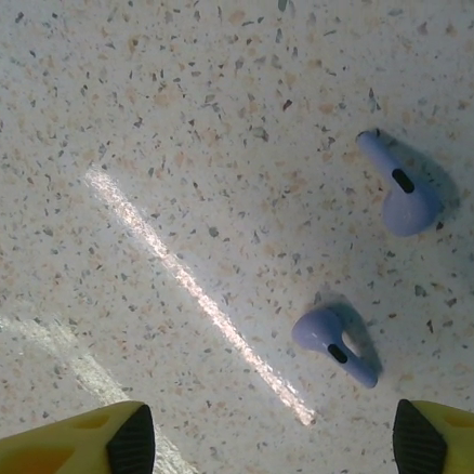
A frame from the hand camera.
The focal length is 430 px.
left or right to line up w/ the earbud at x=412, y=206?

Right, no doubt.

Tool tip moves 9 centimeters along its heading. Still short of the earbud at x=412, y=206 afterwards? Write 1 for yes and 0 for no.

0

